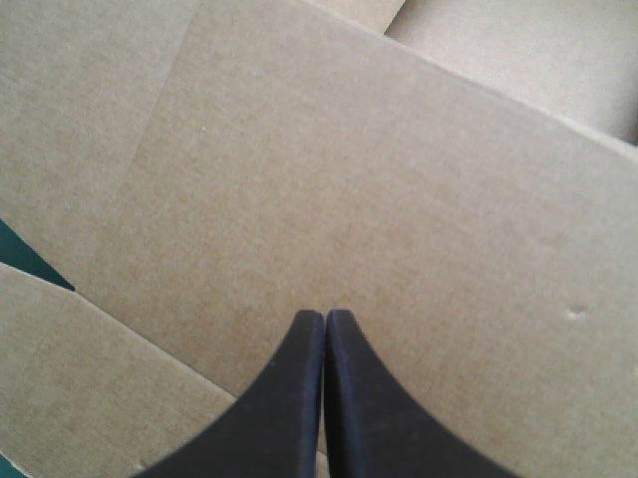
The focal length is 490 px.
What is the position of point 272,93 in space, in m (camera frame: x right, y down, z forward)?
(-0.021, -0.058, 0.233)

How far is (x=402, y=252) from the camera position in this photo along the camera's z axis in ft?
0.72

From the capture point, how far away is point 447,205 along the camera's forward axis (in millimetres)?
217

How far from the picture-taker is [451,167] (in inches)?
8.54

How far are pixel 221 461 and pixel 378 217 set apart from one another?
0.17m

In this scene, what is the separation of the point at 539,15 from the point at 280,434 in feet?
1.06

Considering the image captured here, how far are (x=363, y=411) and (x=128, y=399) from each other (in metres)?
0.22

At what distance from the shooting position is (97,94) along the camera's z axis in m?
0.25

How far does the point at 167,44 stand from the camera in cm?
24.5

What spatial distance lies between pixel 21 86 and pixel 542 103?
0.968 ft

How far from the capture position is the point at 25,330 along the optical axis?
268 millimetres

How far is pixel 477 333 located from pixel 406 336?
0.099 feet

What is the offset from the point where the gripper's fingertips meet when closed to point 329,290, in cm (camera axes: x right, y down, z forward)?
(0.4, 0.3, 10.6)

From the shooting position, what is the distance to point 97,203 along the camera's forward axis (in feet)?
0.84

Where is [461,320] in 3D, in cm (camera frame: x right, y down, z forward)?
(6.2, 4.6, 21.6)

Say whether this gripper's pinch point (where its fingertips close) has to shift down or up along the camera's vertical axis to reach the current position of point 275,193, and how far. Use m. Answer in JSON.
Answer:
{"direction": "up", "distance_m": 0.043}

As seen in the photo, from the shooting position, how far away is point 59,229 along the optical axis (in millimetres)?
262

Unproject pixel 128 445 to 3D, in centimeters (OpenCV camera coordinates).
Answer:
(-9.7, 11.8, 25.4)

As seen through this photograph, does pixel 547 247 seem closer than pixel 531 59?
Yes

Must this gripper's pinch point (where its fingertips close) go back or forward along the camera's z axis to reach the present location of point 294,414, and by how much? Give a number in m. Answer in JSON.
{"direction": "back", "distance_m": 0.048}

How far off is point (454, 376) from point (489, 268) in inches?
1.98

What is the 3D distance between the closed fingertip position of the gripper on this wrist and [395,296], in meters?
0.10

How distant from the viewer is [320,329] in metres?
0.11
